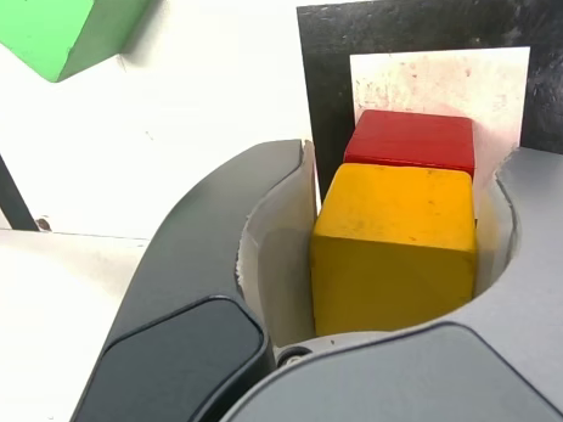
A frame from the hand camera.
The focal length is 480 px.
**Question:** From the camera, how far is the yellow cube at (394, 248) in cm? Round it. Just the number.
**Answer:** 11

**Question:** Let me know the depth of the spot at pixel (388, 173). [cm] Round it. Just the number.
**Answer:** 14

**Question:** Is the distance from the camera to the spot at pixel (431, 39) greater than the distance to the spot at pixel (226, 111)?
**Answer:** No.

